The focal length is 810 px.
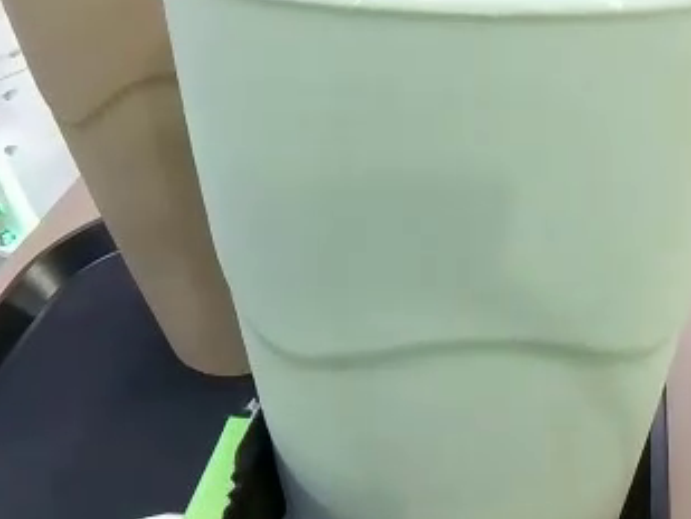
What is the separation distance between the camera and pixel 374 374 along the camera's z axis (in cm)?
9.6

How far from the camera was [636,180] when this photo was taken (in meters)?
0.073

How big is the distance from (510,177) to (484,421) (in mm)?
38

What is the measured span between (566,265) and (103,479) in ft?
0.710

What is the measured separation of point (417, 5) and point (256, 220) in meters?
0.035

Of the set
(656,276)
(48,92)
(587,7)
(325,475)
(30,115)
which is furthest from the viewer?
(30,115)

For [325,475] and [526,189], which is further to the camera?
[325,475]

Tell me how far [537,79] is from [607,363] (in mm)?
42

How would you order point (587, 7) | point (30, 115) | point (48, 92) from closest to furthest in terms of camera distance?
1. point (587, 7)
2. point (48, 92)
3. point (30, 115)

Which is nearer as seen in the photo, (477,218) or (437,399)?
(477,218)

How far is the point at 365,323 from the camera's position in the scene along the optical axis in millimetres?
89

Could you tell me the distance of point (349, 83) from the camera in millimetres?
69

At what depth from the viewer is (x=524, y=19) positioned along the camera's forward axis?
61 millimetres

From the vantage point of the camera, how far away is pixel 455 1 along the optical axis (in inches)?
2.42

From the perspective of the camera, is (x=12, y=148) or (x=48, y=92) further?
(x=12, y=148)

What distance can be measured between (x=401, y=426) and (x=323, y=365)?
0.013 m

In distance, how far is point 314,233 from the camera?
83 millimetres

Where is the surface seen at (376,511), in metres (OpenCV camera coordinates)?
(0.004, 0.039, 0.122)

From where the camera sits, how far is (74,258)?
0.356 m

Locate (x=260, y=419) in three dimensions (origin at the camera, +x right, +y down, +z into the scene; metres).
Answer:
(-0.015, 0.028, 0.139)

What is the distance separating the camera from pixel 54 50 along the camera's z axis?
20.0cm

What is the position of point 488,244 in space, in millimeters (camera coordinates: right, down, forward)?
(14, -1, 77)
